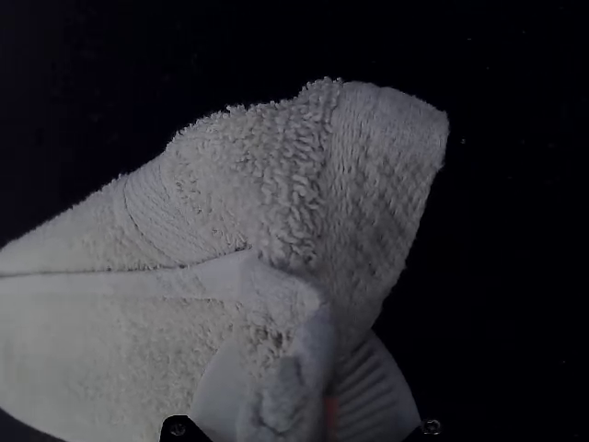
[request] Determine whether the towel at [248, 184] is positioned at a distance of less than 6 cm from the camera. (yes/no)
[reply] no
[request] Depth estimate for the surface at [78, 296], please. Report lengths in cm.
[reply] approx. 17.1 cm
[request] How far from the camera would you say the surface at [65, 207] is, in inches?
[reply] approx. 8.1 in
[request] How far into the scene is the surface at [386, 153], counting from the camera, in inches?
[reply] approx. 4.6 in
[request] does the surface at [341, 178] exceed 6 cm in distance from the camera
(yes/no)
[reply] yes
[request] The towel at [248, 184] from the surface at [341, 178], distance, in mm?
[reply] approx. 25 mm
